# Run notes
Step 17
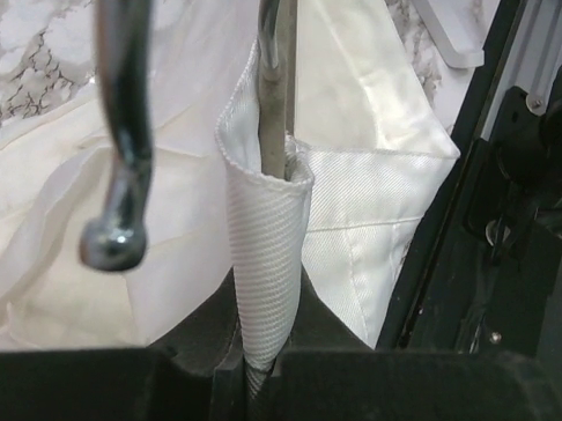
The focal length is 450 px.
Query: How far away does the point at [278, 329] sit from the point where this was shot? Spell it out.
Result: three inches
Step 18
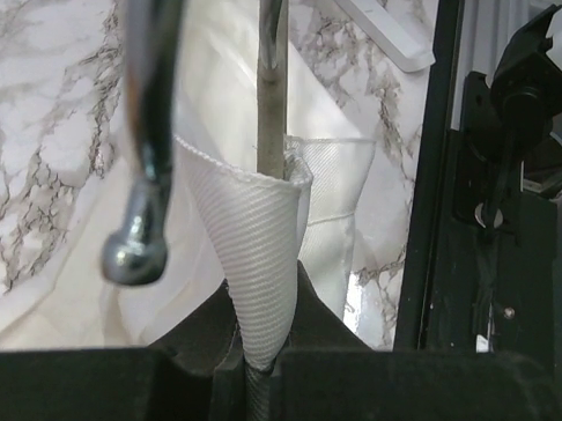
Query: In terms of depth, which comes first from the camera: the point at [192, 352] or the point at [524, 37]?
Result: the point at [192, 352]
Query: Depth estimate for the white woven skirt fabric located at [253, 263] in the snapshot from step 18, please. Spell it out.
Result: three inches
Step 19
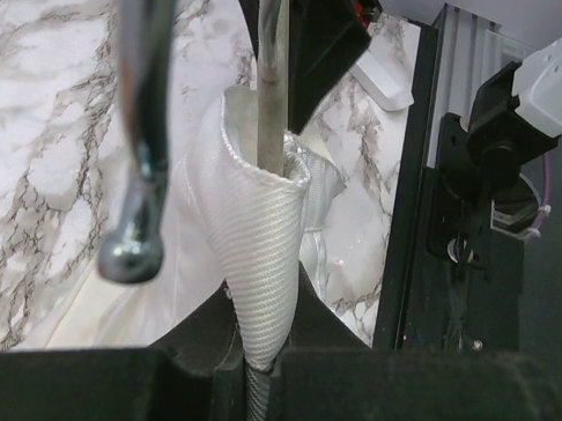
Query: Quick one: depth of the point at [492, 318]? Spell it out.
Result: eighteen inches
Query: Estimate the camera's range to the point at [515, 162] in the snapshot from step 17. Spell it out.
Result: seventeen inches
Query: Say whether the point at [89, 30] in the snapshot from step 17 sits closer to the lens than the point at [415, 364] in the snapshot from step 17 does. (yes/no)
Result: no
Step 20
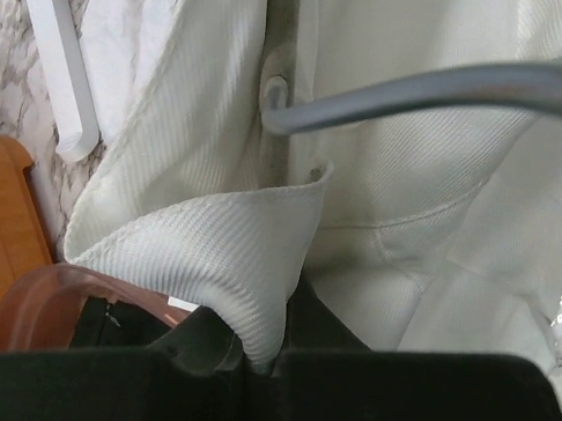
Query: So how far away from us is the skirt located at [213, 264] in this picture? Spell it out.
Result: three inches
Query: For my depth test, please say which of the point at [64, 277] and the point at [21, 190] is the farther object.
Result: the point at [21, 190]
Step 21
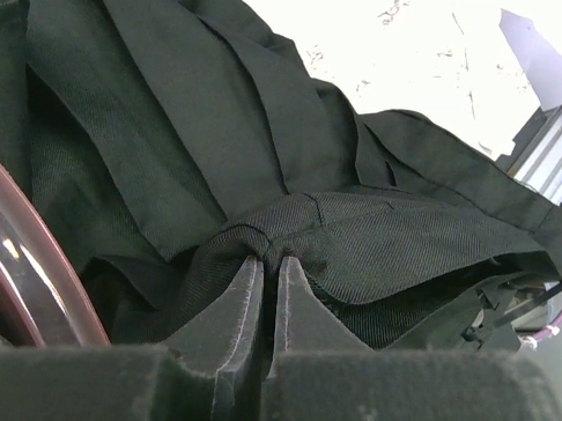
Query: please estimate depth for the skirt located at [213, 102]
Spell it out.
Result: eleven inches
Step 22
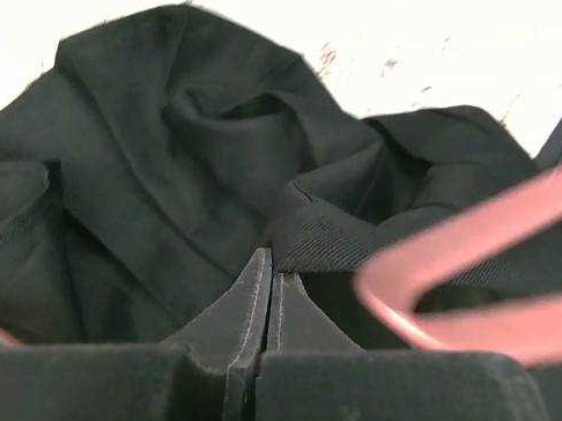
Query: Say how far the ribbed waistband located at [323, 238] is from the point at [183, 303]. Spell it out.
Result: seven inches
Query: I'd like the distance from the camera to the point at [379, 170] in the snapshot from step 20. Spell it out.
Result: six inches
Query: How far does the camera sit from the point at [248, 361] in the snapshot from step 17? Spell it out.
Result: three inches
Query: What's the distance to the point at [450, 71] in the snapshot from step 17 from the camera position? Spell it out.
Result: nineteen inches
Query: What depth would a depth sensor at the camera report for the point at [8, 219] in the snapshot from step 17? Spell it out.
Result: twelve inches
